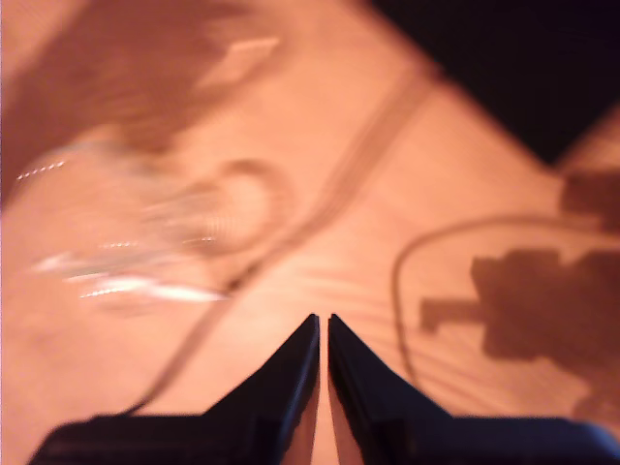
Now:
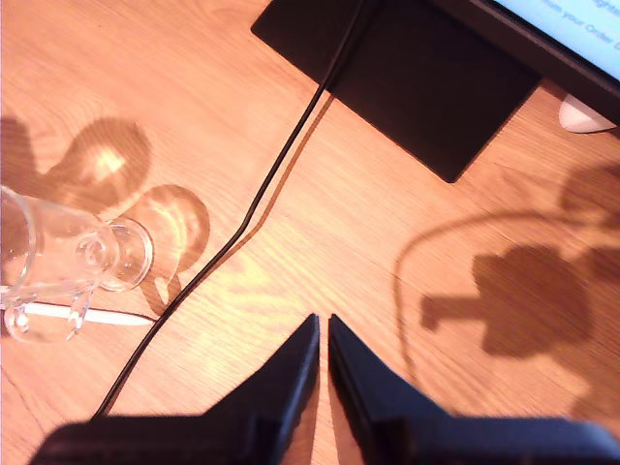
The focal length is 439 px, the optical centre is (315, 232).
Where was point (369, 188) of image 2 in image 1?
[446, 174]
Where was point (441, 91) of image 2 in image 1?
[533, 75]
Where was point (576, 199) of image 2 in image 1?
out of view
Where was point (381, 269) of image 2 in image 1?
[454, 261]
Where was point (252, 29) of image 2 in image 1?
out of view
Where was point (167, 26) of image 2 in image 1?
out of view
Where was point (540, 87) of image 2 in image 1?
out of view
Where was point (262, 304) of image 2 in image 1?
[325, 289]
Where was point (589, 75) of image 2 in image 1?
out of view
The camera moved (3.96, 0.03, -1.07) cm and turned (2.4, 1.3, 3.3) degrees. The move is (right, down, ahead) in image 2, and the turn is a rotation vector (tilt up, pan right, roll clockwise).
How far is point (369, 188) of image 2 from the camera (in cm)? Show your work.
Match in image 1: (446, 174)
Lens distortion: small
Without the rotation = (446, 174) rotated by (-2.4, -1.3, -3.3) degrees = (432, 186)
Disparity in x = 432 - 369 = 63 px
Pixels from centre = 432 - 315 = 117 px
Depth = (focal length * move right - pixels from centre * move ahead) / disparity = (439 * 3.96 - 117 * (-1.07)) / 63 = (1738.44 - (-125.19)) / 63 = 1863.63 / 63 = 29.6 cm
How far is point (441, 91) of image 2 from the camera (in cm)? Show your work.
Match in image 1: (533, 75)
Lens distortion: small
Without the rotation = (533, 75) rotated by (-2.4, -1.3, -3.3) degrees = (509, 85)
Disparity in x = 509 - 441 = 68 px
Pixels from centre = 509 - 315 = 194 px
Depth = (focal length * move right - pixels from centre * move ahead) / disparity = (439 * 3.96 - 194 * (-1.07)) / 68 = (1738.44 - (-207.58)) / 68 = 1946.02 / 68 = 28.6 cm
